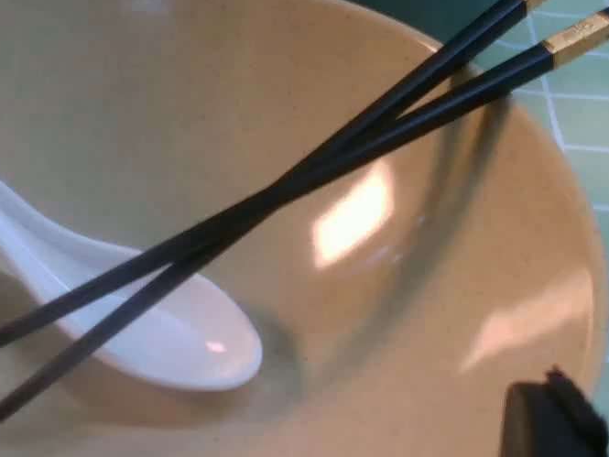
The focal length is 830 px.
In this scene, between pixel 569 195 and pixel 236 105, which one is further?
pixel 236 105

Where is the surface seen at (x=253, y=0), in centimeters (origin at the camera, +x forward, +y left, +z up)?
(24.6, 1.5, 6.7)

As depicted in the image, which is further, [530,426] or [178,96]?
[178,96]

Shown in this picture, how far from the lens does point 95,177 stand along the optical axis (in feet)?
0.85

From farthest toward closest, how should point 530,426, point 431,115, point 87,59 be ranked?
point 87,59 > point 431,115 > point 530,426

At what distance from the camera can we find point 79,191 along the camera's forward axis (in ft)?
0.85

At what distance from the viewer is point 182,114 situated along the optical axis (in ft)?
0.85

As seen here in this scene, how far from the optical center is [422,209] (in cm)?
22.6

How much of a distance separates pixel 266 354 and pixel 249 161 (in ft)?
0.20

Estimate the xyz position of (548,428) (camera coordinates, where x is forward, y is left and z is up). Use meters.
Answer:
(0.095, -0.028, -0.023)

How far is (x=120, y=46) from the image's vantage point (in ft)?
0.83

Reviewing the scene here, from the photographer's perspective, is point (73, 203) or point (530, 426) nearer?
point (530, 426)

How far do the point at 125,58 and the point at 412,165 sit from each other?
3.73 inches

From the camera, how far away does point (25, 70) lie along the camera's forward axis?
0.25 metres

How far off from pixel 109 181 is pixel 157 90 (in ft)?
0.11

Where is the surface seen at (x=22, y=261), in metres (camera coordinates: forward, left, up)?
(0.235, 0.079, -0.009)

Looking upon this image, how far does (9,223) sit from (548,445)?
0.611 feet

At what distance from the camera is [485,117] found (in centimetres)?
21.1

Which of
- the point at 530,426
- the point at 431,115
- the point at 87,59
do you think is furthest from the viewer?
the point at 87,59

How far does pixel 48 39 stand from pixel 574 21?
0.26m

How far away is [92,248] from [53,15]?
7.0 cm

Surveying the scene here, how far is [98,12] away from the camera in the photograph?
0.25 meters

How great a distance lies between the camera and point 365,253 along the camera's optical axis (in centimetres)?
23.7
